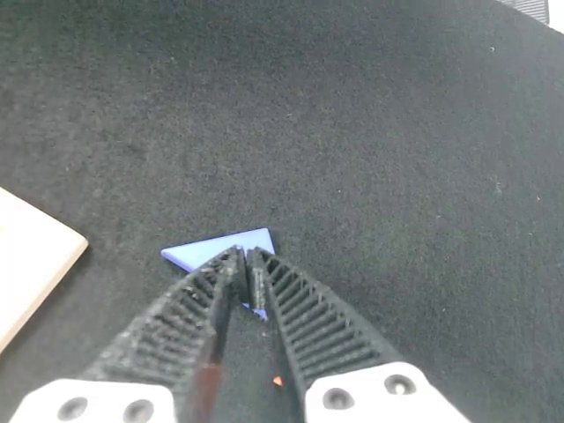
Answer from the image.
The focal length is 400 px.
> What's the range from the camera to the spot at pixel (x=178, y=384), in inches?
Somewhere near 3.2 in.
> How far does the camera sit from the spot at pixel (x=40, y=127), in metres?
Looks like 0.189 m.
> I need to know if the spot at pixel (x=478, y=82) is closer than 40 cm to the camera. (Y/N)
Y
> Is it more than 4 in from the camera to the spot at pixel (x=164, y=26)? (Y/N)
Y
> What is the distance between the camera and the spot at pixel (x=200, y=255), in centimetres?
About 17.4 cm.
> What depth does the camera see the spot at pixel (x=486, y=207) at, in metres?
It's about 0.226 m away.
